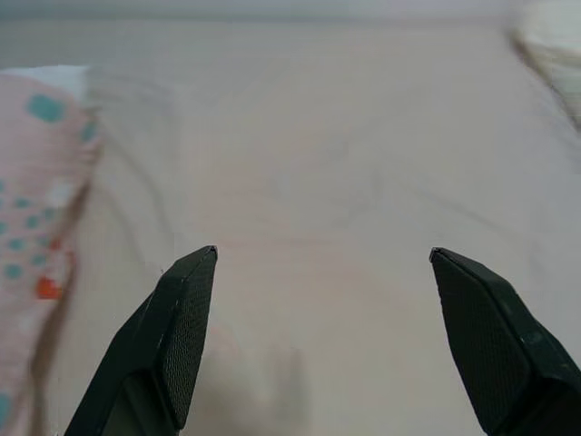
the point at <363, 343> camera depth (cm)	37
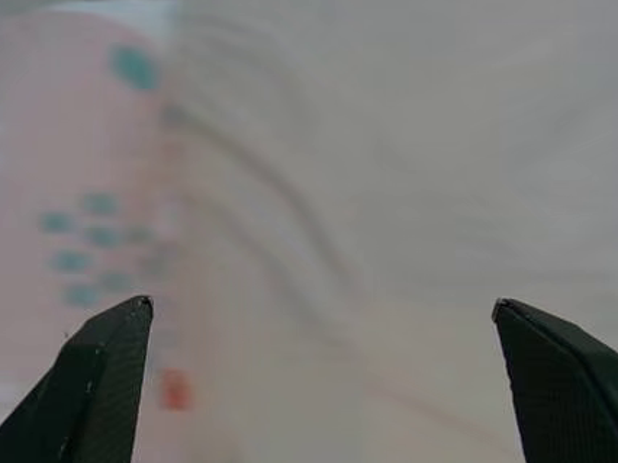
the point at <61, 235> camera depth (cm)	28
